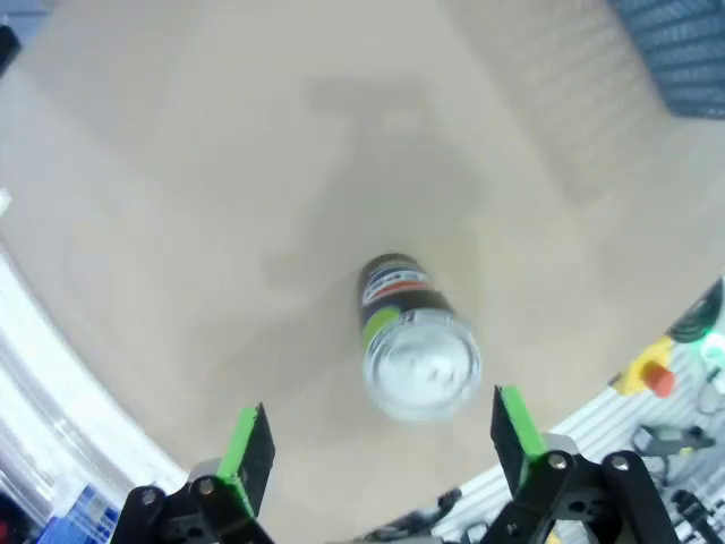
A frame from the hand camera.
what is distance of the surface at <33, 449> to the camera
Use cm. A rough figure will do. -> Estimated at 34 centimetres.
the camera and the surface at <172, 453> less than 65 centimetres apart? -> Yes.
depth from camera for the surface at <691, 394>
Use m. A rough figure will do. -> I'd say 0.55 metres.
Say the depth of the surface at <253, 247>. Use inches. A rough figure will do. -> Somewhere near 12 inches.
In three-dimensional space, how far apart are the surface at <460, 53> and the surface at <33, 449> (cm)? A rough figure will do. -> It comes to 60 centimetres.
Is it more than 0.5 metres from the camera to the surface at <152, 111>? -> No.
